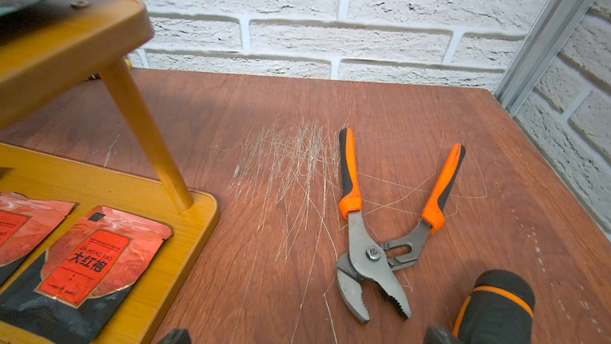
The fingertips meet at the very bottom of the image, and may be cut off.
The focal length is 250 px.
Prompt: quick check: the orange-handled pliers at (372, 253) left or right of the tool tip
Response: Confirmed: right.

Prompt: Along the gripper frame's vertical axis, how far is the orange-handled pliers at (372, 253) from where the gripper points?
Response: Go 1.0 in down.

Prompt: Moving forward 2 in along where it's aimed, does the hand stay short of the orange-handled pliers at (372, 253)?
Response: Yep.

